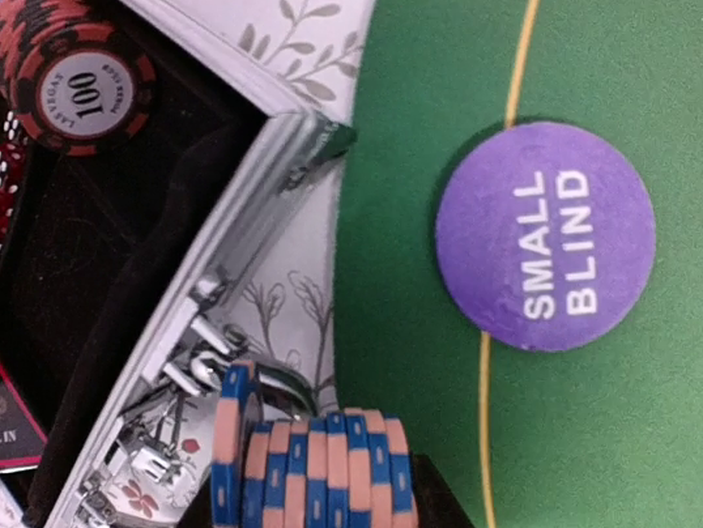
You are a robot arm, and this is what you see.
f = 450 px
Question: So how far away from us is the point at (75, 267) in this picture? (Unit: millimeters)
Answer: 132mm

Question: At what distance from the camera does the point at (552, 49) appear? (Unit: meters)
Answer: 0.082m

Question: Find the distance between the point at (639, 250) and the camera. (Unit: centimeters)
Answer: 7.9cm

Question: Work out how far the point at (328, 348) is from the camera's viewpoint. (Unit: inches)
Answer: 4.4in

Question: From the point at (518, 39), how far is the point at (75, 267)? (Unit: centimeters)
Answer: 14.8cm

